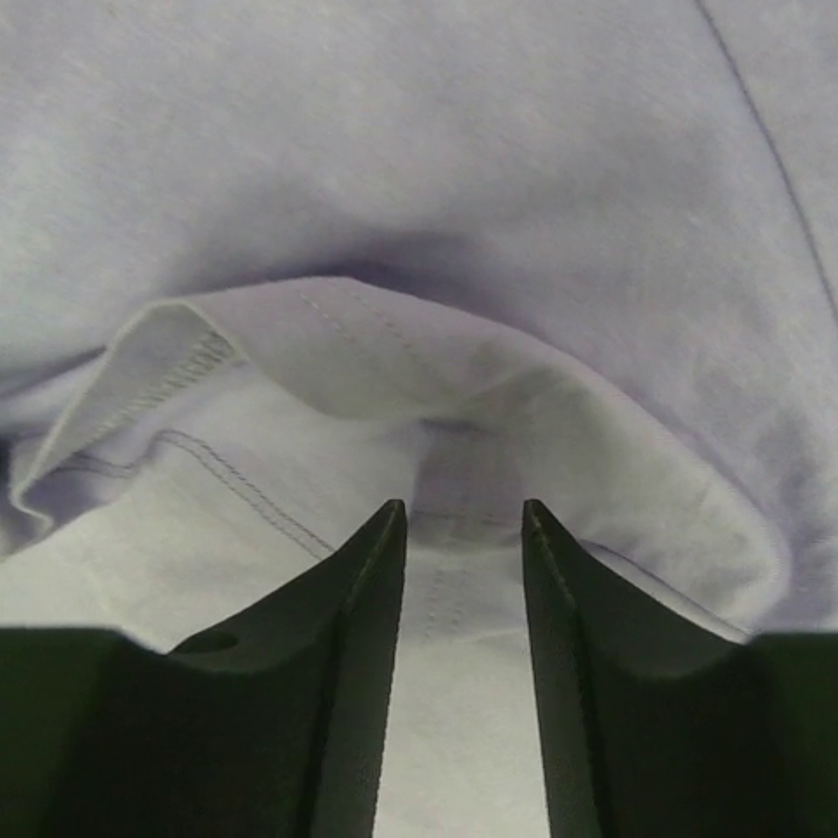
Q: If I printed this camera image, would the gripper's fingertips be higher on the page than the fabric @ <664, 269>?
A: no
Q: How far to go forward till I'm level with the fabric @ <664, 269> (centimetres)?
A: 2.8
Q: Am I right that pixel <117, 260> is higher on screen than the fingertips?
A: yes
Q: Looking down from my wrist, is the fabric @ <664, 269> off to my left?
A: no
